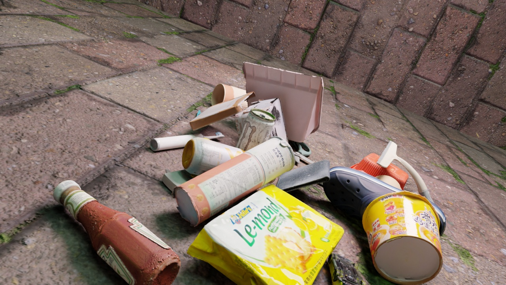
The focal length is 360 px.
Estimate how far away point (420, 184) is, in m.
0.869
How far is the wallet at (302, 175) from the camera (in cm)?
78.5
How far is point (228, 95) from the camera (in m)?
1.107
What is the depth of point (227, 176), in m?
0.578
